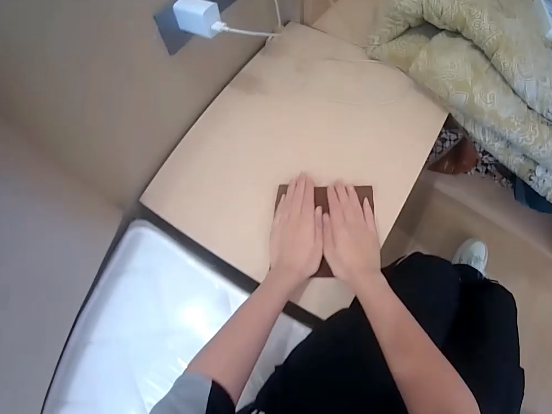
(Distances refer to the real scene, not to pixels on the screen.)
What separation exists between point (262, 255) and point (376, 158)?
0.242 metres

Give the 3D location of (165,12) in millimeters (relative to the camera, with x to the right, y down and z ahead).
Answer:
(-172, -277, 415)

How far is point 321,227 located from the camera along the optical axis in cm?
50.5

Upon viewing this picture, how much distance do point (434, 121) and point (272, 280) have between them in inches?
16.05

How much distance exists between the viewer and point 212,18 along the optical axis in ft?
1.346

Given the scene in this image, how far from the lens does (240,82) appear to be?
65.0 cm

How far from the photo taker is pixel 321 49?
643 mm

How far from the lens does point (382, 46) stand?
586 millimetres

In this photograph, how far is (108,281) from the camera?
52.6 cm

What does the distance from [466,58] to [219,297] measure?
0.572 metres

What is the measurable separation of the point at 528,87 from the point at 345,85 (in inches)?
13.54

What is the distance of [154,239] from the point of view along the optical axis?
0.558 meters

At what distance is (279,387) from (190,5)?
52.5cm

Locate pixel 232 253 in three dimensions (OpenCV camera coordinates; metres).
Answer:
(-0.070, 0.072, 0.535)

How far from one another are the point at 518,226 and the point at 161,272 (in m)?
1.034

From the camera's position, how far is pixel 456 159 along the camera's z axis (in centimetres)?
78.9

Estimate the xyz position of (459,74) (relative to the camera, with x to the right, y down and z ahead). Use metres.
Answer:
(0.296, -0.228, 0.475)

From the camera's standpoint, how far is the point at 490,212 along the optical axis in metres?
0.920
